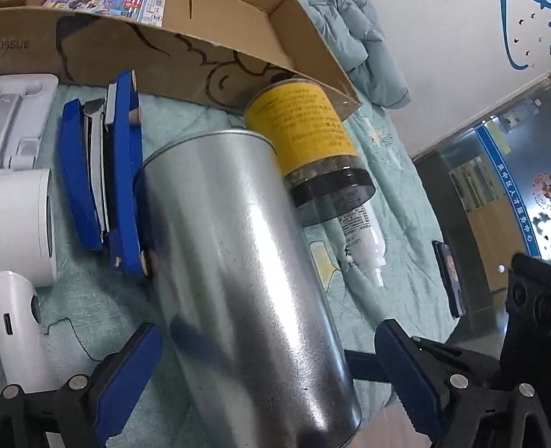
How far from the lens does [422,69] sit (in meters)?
1.30

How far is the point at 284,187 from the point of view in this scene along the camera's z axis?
13.8cm

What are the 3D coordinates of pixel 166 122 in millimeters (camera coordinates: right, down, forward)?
(-91, -87, 210)

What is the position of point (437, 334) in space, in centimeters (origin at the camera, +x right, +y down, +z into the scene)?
(27.4, 18.0, 38.0)

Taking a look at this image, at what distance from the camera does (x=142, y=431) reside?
10.6 cm

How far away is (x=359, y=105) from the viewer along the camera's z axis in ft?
0.97

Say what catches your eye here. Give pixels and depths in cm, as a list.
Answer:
- silver tin (245, 283): 10.6 cm

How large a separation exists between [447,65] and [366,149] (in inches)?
59.48

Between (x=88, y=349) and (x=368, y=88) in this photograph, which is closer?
(x=88, y=349)

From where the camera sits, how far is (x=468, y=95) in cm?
155.0

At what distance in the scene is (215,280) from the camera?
0.10 meters

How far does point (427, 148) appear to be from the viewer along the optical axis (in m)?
2.24

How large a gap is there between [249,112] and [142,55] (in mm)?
107

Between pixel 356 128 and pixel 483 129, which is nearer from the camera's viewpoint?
pixel 356 128

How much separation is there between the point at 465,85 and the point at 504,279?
1554 mm

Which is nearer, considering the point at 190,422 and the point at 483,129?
the point at 190,422

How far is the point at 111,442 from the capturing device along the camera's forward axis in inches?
3.60

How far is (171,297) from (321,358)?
6.9 cm
